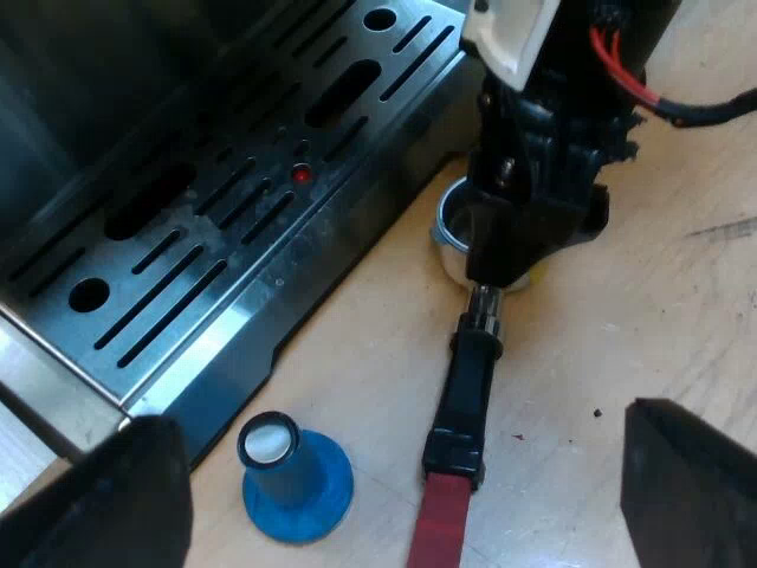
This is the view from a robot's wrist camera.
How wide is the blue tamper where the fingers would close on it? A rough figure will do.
5 cm
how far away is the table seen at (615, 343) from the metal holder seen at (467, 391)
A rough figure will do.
9 cm
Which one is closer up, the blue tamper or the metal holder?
the blue tamper
